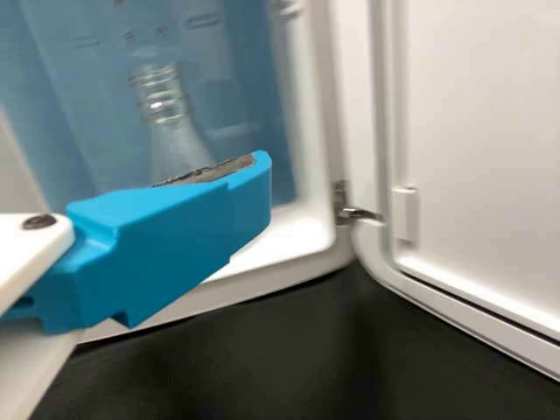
So how far away from us is the open door at pixel x=473, y=130 in this picture? Tell me briefly. Not visible? Then just say "n/a". About 18.0 cm.
Could you check which is nearer to the camera, the surface at x=99, y=153 or the surface at x=310, y=89? Answer in a sentence. It looks like the surface at x=310, y=89 is nearer.
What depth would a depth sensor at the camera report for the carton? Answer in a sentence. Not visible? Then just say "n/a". n/a
The flask — depth? Tell me briefly. Not visible? Then just say "n/a". Looks like 42.4 cm.
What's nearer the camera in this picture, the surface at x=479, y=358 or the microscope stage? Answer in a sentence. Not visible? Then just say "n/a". n/a
Estimate the camera's range to the surface at x=532, y=130. Tell me briefly. Depth: 16.0 cm.
